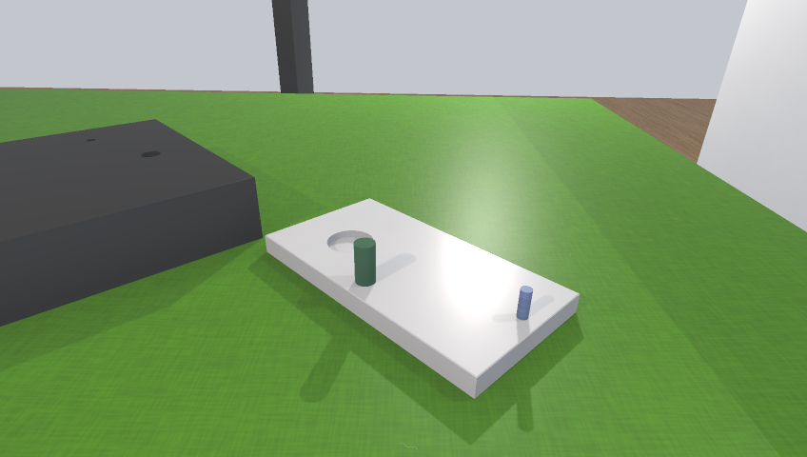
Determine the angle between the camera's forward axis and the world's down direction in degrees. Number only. 63
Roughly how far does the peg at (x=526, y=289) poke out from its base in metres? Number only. 0.017
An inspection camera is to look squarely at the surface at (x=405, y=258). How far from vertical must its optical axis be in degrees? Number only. 0
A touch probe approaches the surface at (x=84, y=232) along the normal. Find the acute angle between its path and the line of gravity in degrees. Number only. 90
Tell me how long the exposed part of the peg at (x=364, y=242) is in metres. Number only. 0.024
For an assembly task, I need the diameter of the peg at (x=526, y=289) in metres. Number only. 0.006
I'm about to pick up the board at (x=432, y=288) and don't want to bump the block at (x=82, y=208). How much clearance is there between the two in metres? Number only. 0.019
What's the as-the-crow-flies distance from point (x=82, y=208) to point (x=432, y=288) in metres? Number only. 0.201
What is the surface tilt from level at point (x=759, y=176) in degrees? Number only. 90
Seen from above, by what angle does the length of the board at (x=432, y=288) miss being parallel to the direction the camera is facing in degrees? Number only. 45
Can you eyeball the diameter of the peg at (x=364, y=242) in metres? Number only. 0.012
